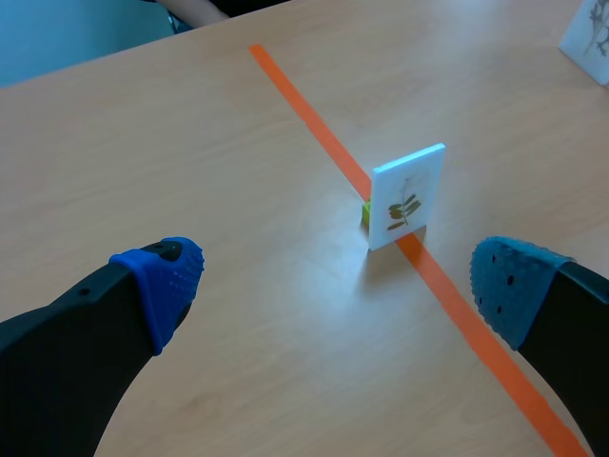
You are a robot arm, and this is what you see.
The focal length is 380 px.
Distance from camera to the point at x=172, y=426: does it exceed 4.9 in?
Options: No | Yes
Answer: Yes
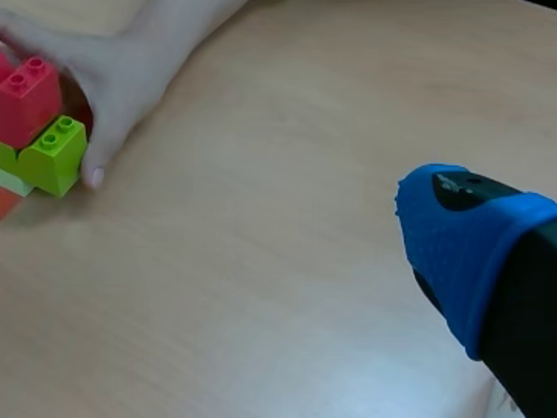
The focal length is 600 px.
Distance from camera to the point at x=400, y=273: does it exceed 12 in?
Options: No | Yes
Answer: Yes
